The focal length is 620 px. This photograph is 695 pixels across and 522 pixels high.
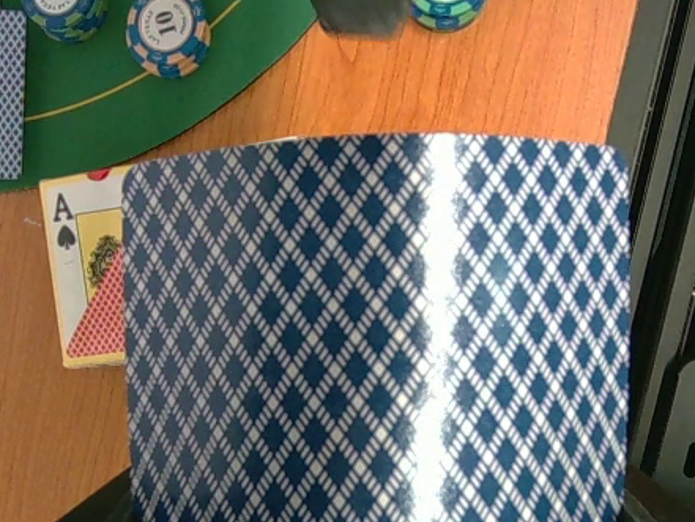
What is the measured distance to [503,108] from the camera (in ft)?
0.94

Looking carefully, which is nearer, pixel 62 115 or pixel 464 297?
pixel 464 297

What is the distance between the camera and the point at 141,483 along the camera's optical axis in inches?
2.85

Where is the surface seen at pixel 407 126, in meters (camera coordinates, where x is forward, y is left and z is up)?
(0.293, -0.029, 0.064)

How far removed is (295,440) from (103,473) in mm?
301

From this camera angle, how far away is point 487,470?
0.201ft

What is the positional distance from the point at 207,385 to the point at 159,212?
0.069ft

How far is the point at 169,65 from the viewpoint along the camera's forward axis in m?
0.30

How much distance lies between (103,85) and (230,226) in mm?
290

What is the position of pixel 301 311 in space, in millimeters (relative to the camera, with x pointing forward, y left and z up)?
(61, 4, -5)

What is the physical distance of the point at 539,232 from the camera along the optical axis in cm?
6.5

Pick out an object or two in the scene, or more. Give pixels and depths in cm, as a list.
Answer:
- green mat (103, 90): 31.9 cm
- deck (379, 382): 5.9 cm

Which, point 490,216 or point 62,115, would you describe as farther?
point 62,115

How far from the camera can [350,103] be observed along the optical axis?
29.9 cm

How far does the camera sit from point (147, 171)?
74mm

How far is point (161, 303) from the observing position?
7.2 cm

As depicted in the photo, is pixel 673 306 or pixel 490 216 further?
pixel 673 306

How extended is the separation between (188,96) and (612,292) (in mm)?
277
